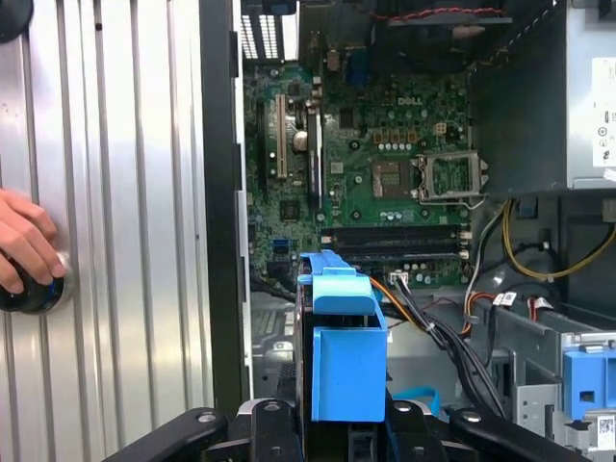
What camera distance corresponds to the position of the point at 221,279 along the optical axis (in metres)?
0.26

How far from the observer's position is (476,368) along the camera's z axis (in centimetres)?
33.9

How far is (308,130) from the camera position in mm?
342

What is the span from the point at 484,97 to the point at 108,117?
0.41 meters

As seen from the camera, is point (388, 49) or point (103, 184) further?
point (103, 184)

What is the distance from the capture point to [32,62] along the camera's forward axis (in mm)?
418

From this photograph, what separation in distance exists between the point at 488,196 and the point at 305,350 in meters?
0.34

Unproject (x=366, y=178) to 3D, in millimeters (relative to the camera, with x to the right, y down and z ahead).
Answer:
(65, -61, 412)

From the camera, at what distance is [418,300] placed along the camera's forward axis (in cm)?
42.6

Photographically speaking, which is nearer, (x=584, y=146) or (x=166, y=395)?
(x=584, y=146)

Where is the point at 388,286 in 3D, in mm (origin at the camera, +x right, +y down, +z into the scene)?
(85, 53, 395)

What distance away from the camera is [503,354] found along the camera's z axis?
0.43 m

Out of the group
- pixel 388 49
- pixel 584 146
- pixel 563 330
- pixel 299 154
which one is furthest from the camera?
pixel 299 154

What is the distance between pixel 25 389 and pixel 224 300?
1.118 feet

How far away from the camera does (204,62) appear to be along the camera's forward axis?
0.817 ft

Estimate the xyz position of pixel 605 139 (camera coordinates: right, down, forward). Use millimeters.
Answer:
(218, -70, 274)

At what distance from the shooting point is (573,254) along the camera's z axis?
406mm

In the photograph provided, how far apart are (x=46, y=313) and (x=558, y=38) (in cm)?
55.3

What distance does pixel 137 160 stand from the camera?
424 mm

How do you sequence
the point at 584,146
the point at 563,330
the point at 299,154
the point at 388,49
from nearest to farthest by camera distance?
the point at 584,146
the point at 388,49
the point at 563,330
the point at 299,154

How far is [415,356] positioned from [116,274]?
352 mm

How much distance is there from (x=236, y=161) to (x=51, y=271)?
272 mm

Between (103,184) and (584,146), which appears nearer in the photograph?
(584,146)
